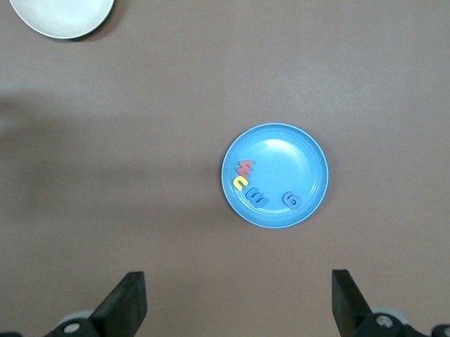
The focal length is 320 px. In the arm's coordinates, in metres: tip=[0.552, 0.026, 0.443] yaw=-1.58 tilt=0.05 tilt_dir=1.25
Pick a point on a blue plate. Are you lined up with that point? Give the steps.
Blue plate: pixel (273, 166)
Spot straight below the gripper: (262, 167)
Gap right in the picture ≈ 0.021 m
Gap up in the picture ≈ 0.002 m
Picture right, in the arm's axes = (cos(yaw), sin(yaw)) = (cos(-1.58), sin(-1.58)) = (-0.009, -1.000)
Picture up, in the arm's axes = (-sin(yaw), cos(yaw)) = (1.000, -0.009)
Move = gap right · picture right + gap up · picture up = 0.021 · (-0.009, -1.000) + 0.002 · (1.000, -0.009) = (0.002, -0.021) m
Target = tip + move = (0.552, 0.026) + (0.002, -0.021) = (0.554, 0.005) m
Length of the move = √(0.002² + (-0.021)²) = 0.021 m
Lined up (within 0.02 m)? 0.021 ≥ 0.02, so no
